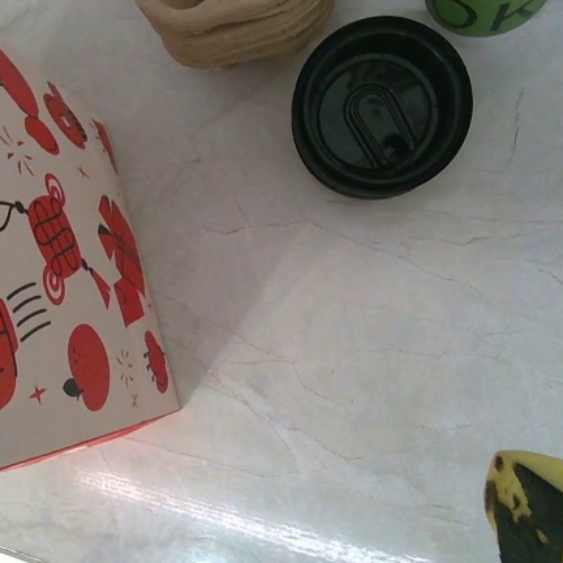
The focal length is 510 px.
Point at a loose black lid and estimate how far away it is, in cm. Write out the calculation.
Location: (382, 106)
Opposite edges: (290, 120), (471, 94)
Size in pixels = √((471 - 290)² + (120 - 94)²) = 183 px
Physical size ≈ 9.2 cm
Distance from the camera = focal length · physical size / size in pixels = 510 · 9.2 / 183 = 25.6 cm
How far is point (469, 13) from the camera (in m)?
0.259
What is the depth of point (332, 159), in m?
0.280
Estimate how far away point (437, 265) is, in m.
0.287
